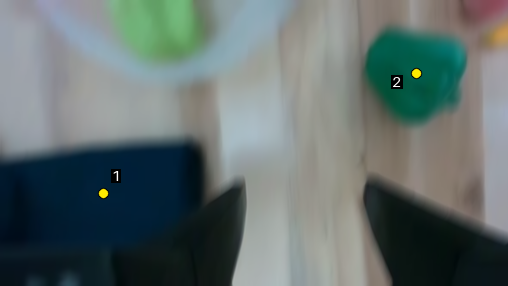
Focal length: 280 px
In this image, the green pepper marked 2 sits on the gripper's right.
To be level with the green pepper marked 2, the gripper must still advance 2 in.
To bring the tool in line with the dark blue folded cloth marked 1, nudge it left.
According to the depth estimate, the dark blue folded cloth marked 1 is 7 in from the camera.
